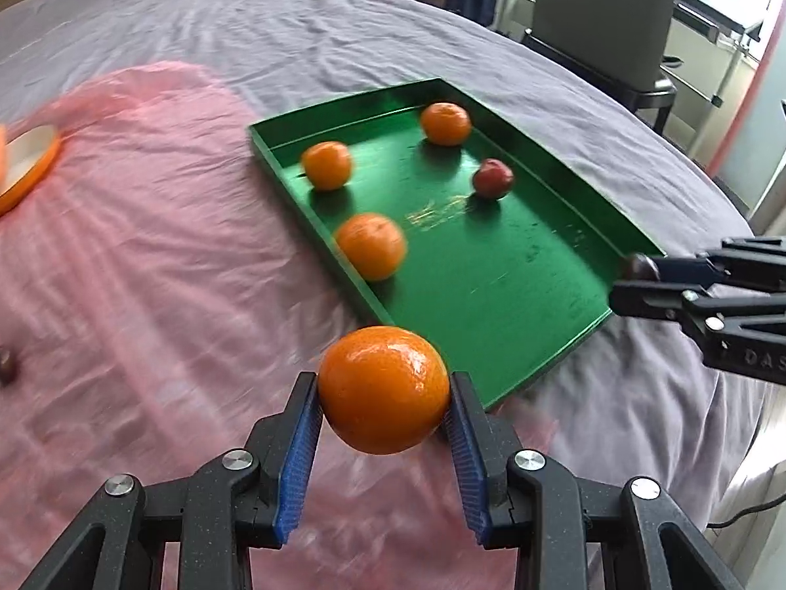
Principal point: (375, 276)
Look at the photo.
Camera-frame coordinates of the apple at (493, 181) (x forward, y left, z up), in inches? (11.9, -3.5, 3.0)
